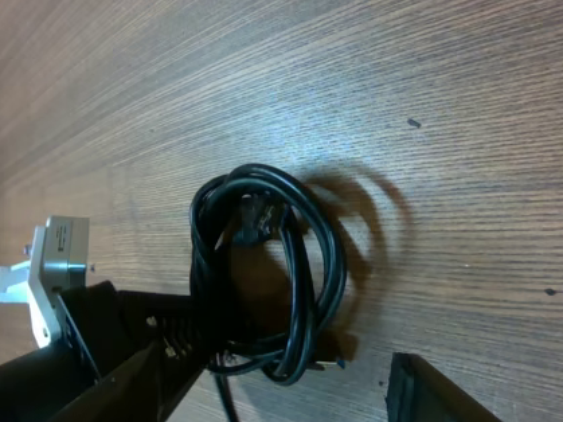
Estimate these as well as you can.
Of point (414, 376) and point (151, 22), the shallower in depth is point (414, 376).
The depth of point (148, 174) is 0.36 metres.
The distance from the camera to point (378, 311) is 0.22 metres.
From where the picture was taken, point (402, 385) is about 0.09 metres away.
